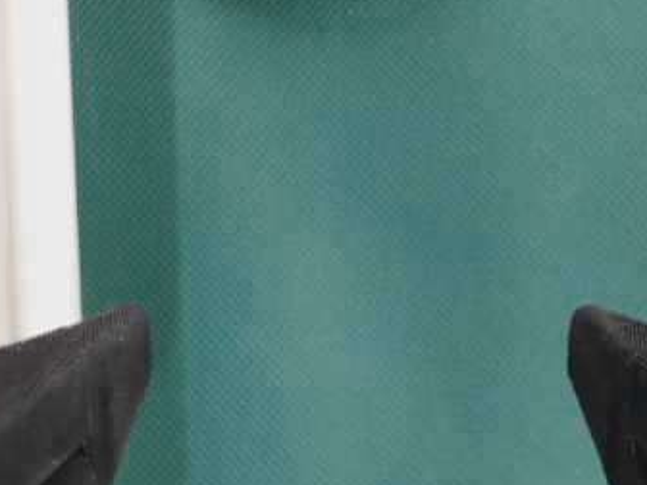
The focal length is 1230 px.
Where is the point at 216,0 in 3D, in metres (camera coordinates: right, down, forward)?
(-0.021, -0.048, 0.247)

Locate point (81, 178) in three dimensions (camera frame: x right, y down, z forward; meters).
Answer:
(-0.048, -0.013, 0.245)

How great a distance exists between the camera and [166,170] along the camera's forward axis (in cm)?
24.5

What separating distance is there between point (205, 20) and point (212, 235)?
0.043m

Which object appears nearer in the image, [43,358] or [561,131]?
[43,358]

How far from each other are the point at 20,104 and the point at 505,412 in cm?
11.0

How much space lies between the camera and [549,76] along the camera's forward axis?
0.805 ft

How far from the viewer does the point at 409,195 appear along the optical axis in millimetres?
244

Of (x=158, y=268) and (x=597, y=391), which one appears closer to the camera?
(x=597, y=391)

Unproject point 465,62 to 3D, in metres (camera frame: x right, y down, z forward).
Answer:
(0.028, -0.036, 0.246)

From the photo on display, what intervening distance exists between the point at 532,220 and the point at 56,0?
10.1cm

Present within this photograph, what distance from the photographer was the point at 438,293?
0.243 meters

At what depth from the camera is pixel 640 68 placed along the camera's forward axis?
24.5 centimetres

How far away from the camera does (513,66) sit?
246 millimetres

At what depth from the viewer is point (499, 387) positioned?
24.2cm

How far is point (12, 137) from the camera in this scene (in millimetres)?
204

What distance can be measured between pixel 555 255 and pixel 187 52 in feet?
0.274

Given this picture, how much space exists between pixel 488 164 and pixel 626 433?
11.0cm

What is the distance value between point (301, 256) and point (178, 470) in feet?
0.160

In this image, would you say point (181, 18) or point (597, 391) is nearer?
point (597, 391)

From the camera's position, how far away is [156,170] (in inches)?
9.64
